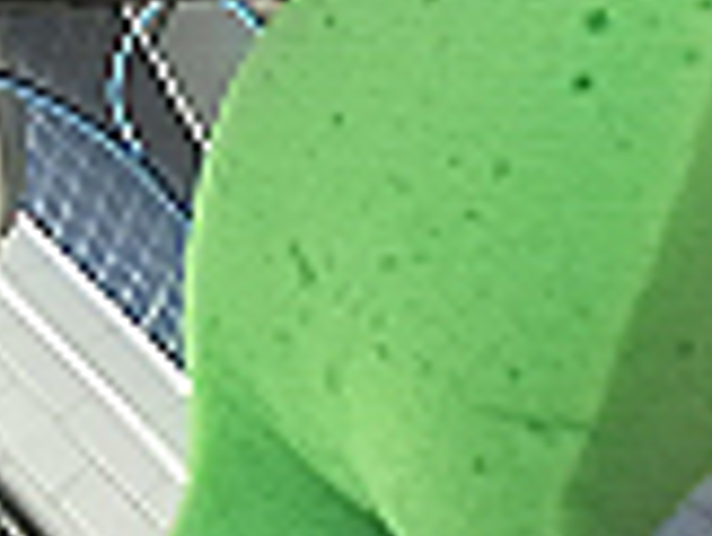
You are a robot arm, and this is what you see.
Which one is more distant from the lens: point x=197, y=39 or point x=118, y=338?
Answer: Point x=118, y=338
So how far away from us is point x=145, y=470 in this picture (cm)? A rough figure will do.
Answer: 106 cm
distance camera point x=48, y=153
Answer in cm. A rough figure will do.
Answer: 106 cm
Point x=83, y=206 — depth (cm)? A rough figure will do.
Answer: 109 cm
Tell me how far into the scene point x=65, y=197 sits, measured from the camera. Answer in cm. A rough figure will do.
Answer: 110 cm
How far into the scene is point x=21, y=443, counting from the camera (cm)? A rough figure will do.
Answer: 102 cm
